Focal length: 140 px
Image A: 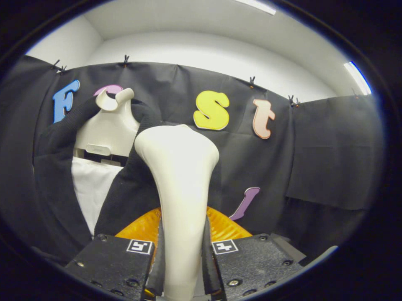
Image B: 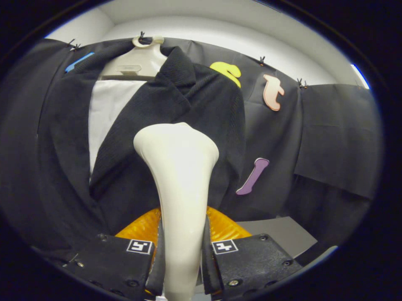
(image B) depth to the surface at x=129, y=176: 15.9 cm.
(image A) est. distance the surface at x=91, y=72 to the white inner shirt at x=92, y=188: 90.2 cm.
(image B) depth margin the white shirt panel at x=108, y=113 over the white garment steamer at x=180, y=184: 5.0 cm.
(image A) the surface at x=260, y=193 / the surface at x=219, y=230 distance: 81.3 cm.
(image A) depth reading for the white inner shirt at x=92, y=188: 15.3 cm.
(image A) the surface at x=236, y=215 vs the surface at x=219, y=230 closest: The surface at x=219, y=230.
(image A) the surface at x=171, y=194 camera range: 10.5 cm.
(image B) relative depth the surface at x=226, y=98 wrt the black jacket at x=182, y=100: 3.8 cm.
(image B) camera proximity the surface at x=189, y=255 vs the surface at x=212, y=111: The surface at x=189, y=255.
